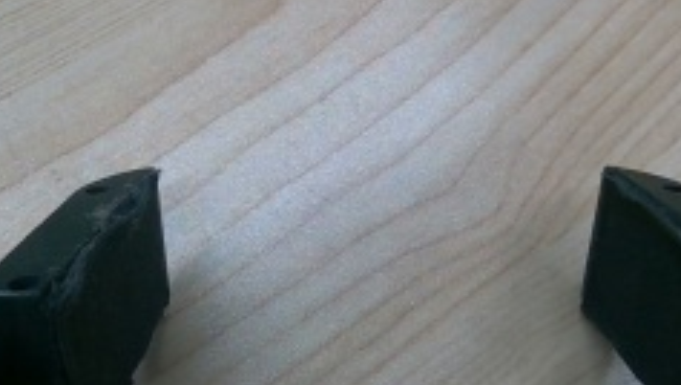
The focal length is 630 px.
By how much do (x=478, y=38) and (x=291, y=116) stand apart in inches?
1.65

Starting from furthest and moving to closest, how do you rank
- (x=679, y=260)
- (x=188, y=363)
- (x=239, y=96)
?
1. (x=239, y=96)
2. (x=188, y=363)
3. (x=679, y=260)

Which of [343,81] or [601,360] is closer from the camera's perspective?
[601,360]

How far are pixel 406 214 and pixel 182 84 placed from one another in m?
0.051

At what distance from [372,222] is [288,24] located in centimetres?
4.8

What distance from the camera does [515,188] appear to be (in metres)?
0.112

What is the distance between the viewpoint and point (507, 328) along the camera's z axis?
10.0 centimetres

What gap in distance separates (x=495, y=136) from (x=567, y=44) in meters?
0.028

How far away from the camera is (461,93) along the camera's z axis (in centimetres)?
12.2

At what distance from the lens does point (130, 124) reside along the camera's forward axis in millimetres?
118

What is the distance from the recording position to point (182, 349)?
9.8 centimetres

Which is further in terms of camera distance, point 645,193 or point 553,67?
point 553,67

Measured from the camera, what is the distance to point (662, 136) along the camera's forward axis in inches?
4.65

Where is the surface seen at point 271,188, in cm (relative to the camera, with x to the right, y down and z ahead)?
(-1.2, -0.1, 11.2)

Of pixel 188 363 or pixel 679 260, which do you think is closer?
pixel 679 260

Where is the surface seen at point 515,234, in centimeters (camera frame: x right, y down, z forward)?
(3.0, 0.7, 10.8)

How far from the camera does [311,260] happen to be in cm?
10.5

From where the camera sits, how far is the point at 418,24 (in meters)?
0.130

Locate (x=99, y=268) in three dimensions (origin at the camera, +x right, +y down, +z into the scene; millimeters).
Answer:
(-26, 8, 67)

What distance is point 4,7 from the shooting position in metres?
0.131

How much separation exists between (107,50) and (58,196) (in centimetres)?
3.3

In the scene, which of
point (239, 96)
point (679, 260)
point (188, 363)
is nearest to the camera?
point (679, 260)
